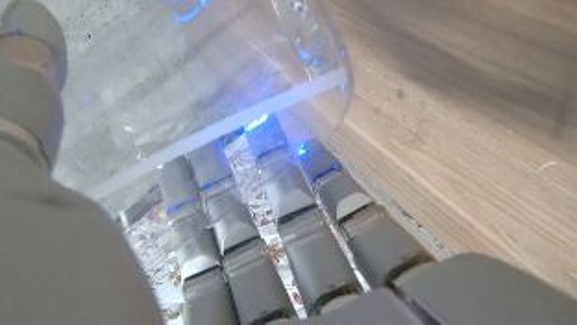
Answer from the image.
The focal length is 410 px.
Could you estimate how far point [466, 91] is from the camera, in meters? 0.191
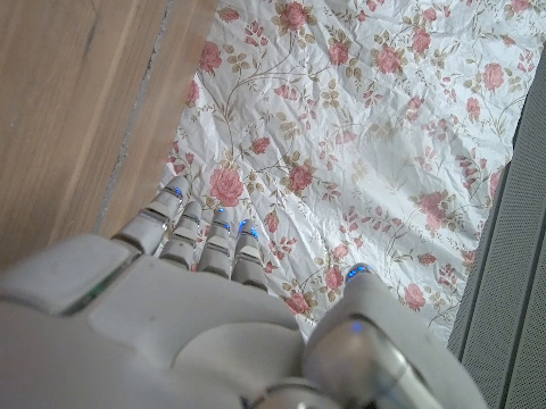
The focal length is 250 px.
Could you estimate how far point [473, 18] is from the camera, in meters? 0.709
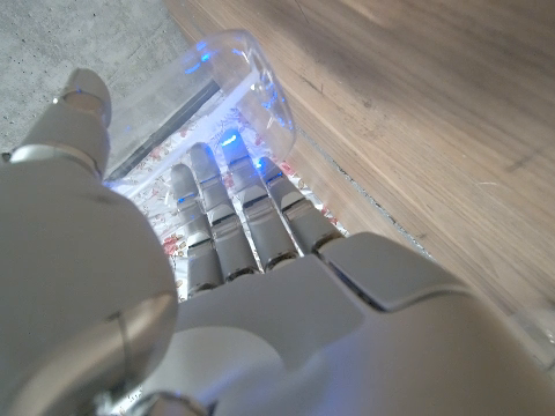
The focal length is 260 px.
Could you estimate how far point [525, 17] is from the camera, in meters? 0.102
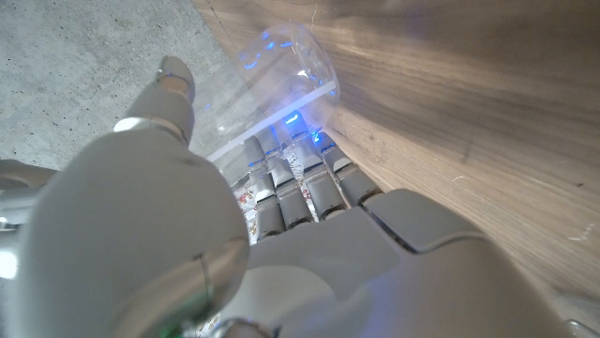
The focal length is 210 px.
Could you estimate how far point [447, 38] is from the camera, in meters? 0.099
